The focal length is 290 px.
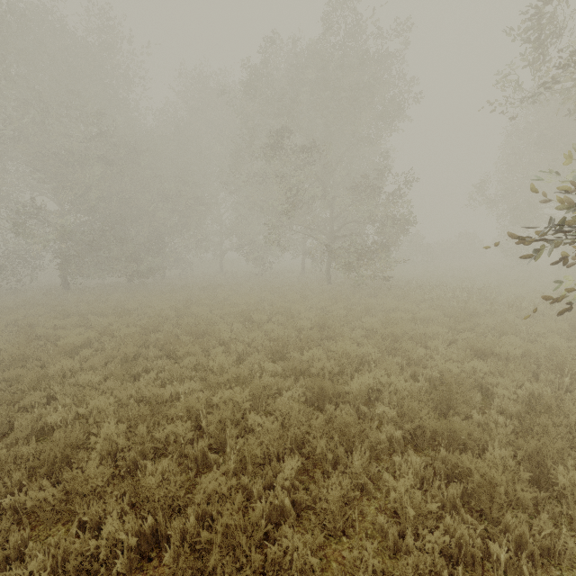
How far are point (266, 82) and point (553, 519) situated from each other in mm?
20027

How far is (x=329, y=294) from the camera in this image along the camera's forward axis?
50.7ft

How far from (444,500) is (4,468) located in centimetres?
553

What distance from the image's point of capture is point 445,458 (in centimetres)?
387

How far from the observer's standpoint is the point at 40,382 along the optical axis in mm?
6355

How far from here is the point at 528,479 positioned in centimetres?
356

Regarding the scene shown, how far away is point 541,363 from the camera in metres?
6.57

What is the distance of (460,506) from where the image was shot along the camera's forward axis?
3.15 meters

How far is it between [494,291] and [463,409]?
1123 centimetres

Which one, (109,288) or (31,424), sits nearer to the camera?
(31,424)

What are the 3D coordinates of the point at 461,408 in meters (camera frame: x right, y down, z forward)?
(2.87, 1.99, 4.78)

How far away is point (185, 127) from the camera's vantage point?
23.5 meters

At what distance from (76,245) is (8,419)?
18132 mm

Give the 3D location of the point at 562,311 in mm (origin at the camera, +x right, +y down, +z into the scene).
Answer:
(4683, 408, 4922)

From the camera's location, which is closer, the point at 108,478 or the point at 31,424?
the point at 108,478

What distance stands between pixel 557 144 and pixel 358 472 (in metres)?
22.2

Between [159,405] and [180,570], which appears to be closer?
[180,570]

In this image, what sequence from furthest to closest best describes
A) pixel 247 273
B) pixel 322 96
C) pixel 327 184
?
pixel 247 273 > pixel 327 184 > pixel 322 96

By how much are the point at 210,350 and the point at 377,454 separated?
17.6 feet

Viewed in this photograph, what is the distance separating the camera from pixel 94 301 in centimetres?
1681

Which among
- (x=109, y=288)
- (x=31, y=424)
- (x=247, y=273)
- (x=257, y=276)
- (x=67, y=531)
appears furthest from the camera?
(x=247, y=273)

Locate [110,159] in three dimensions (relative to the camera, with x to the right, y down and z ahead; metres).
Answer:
(-10.28, -7.42, 16.66)

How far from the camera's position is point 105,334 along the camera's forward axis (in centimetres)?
970
